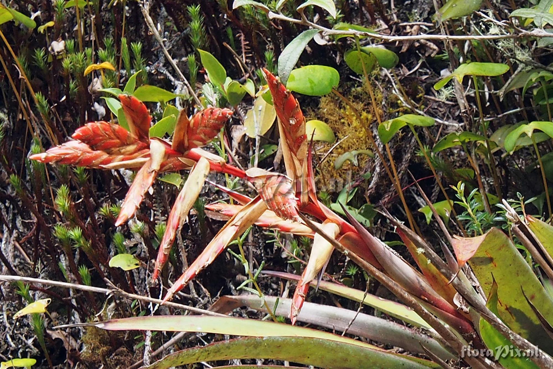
Question: From the camera's point of view, is the spot at pixel (231, 273) or the green leaf @ (361, 297) farther away?
Answer: the spot at pixel (231, 273)

Question: The vine stem @ (409, 38) and the spot at pixel (271, 258): how much farther off is the second one?
Answer: 7.8 inches

Question: i need the depth for the red-tinged leaf @ (337, 321)
Answer: 25.3 inches

Question: Find the distance between the green leaf @ (361, 297) and the red-tinged leaf @ (337, 321).
Answer: 1.4 inches

Question: The spot at pixel (56, 110) — depth?
Answer: 36.5 inches

